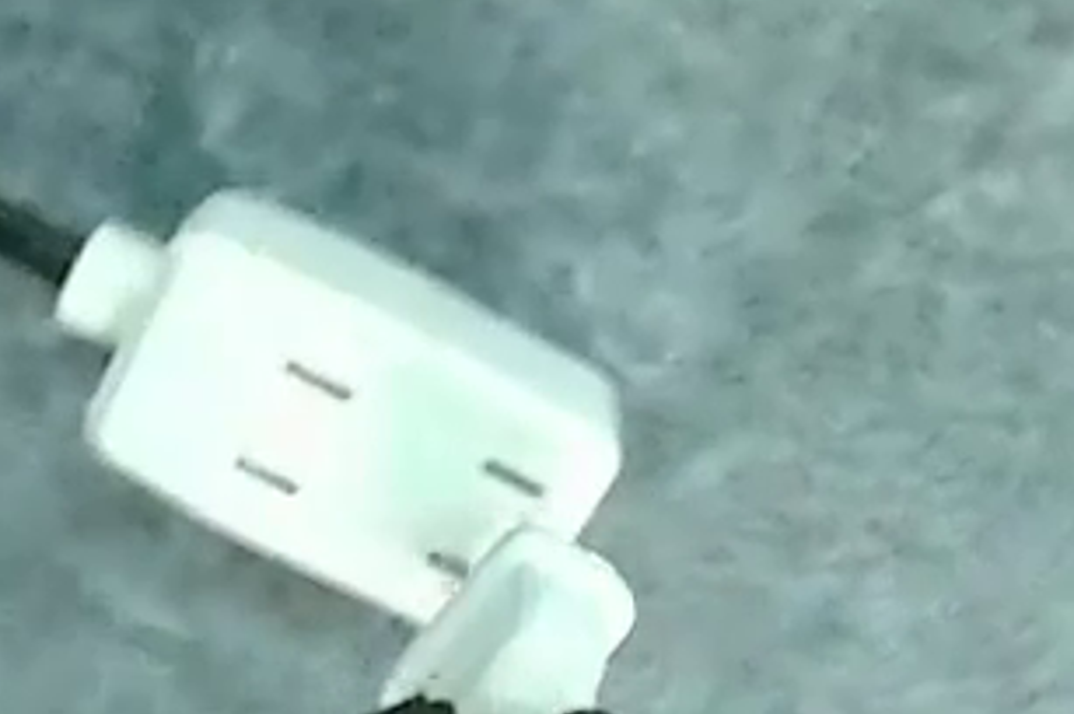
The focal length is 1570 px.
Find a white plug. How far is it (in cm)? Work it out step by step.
Pixel: (327, 404)
Opposite edges: (68, 276), (578, 531)
Size in the image = √((578 - 68)² + (531 - 276)²) = 570 px
Physical size ≈ 5.7 cm
Distance = focal length · physical size / size in the image = 1570 · 5.7 / 570 = 15.7 cm
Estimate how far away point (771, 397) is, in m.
0.173
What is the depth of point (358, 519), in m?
0.159
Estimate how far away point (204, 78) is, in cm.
16.0
